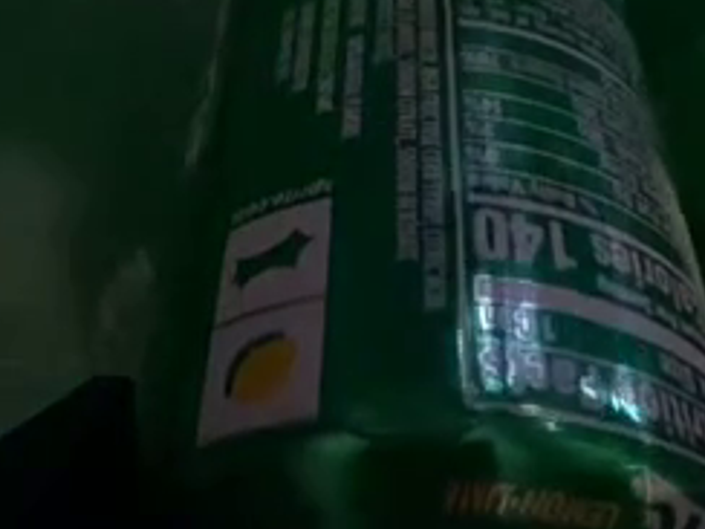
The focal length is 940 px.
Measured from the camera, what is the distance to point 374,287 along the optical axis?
0.271 ft

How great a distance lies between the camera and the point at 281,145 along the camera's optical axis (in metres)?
0.097

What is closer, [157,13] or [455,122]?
[455,122]

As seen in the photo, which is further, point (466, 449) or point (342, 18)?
point (342, 18)

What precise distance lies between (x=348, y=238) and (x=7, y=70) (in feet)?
0.533

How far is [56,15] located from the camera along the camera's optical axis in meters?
0.221

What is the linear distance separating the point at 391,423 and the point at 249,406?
0.013m

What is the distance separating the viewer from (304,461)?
2.95 inches

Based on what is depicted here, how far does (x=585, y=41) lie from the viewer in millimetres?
107

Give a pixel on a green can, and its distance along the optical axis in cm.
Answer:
[460, 307], 8.1 cm

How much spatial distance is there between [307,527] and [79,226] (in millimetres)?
179

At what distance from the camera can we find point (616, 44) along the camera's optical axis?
0.113 meters

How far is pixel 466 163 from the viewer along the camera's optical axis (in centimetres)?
9.1

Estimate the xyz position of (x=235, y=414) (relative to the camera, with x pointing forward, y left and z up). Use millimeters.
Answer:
(80, 10, -13)

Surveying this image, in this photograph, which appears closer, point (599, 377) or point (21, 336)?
point (599, 377)

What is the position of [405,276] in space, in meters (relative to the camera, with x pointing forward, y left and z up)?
(0.083, -0.005, -0.001)

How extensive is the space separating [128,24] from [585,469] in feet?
0.604

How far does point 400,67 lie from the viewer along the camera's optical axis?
98mm
